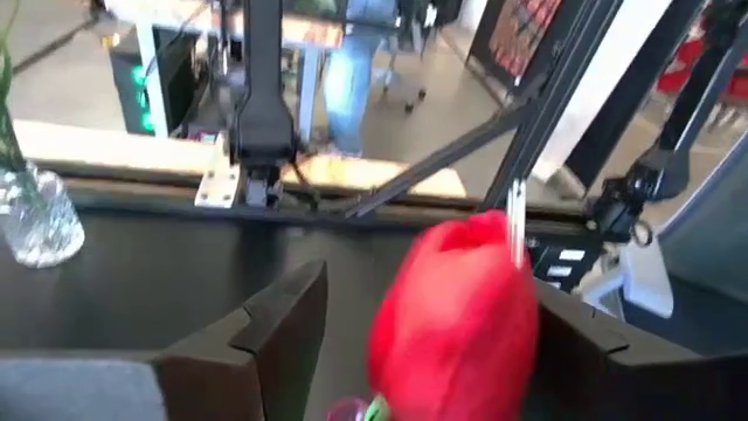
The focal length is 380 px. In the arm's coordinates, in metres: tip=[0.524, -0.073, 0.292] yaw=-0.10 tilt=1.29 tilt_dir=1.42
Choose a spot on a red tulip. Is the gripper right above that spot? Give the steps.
Red tulip: pixel (456, 316)
Going straight down, the gripper lands: below the image
Offset right in the image ≈ -0.001 m
Offset up in the image ≈ -0.035 m, after correcting for the viewing angle (in raw pixels, the point is above the landing spot)
Image right, in the arm's axes = (cos(yaw), sin(yaw)) = (cos(-0.10), sin(-0.10)) = (0.995, -0.100)
Image up, in the arm's axes = (-sin(yaw), cos(yaw)) = (0.100, 0.995)
Move = offset right * image right + offset up * image up = -0.001 * (0.995, -0.100) + (-0.035) * (0.100, 0.995) = (-0.004, -0.035) m
Goal = tip + move = (0.524, -0.073) + (-0.004, -0.035) = (0.520, -0.108) m
Length of the move = sqrt((-0.004)^2 + (-0.035)^2) = 0.035 m
Lined up (within 0.02 m)? 0.035 >= 0.02, so no
